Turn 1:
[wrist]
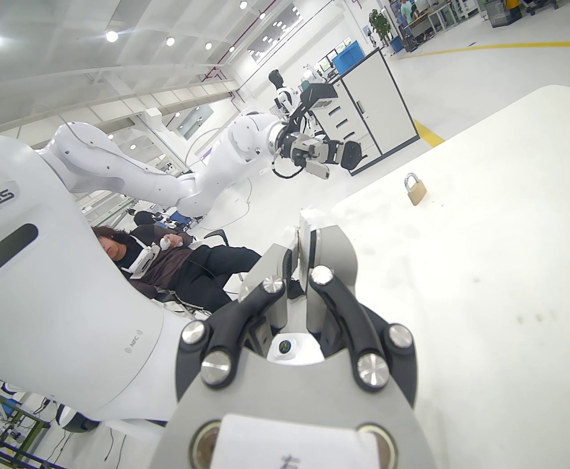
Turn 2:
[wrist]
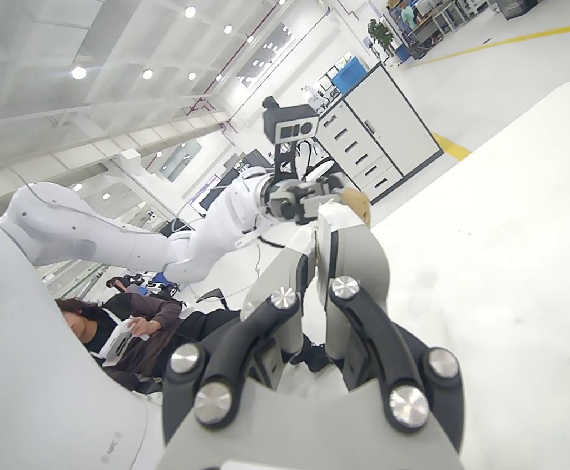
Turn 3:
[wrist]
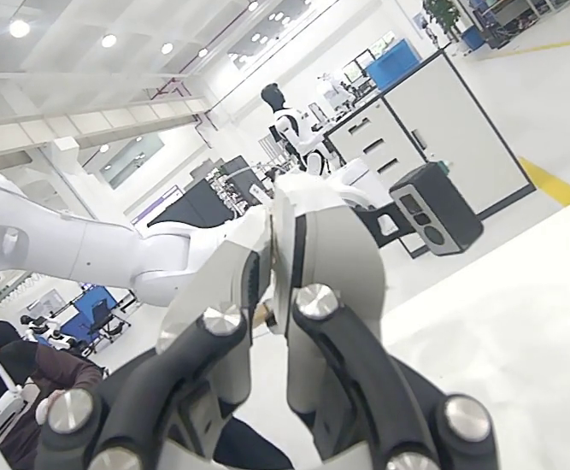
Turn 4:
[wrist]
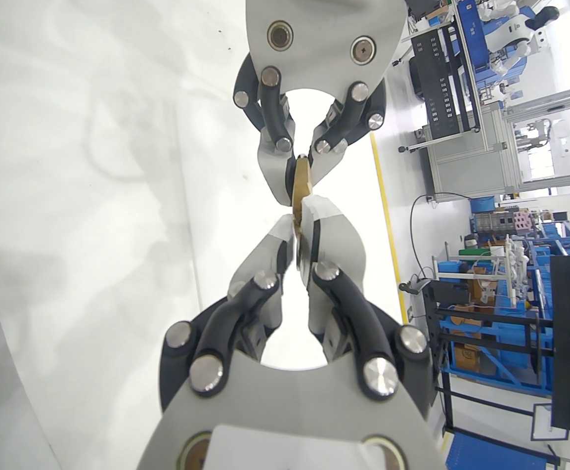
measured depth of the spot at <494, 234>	16 feet
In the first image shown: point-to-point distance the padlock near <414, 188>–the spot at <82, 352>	2 feet
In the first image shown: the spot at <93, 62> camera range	10 feet
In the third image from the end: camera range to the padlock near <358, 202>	1 foot
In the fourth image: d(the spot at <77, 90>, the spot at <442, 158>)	11 feet
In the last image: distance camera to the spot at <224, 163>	1 foot
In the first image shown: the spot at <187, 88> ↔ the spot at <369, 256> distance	21 feet
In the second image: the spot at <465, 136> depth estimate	7 feet
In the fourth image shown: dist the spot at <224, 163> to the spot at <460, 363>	11 feet
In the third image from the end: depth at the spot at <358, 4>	17 feet
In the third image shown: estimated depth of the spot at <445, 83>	7 feet
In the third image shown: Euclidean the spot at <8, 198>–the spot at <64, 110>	19 feet
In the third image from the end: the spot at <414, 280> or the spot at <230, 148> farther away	the spot at <230, 148>
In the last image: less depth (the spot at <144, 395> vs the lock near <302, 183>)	the lock near <302, 183>
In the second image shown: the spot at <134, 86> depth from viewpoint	15 feet
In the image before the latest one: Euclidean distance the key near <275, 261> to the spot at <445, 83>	8 feet
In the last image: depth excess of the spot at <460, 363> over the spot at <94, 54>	8 feet
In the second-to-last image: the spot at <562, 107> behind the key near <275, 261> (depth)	9 feet
